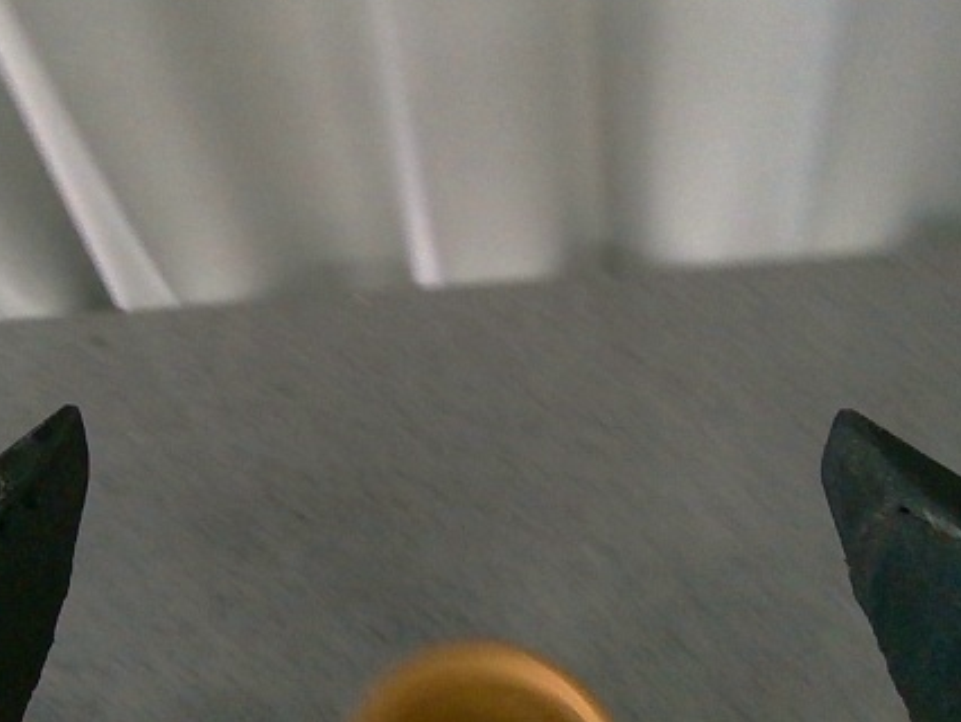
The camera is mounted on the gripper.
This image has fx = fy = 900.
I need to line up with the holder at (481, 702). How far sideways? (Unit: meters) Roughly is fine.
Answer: Right: 0.03m
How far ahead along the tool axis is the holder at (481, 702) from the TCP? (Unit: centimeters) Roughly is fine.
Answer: 9cm
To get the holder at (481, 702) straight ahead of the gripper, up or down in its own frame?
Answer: Down
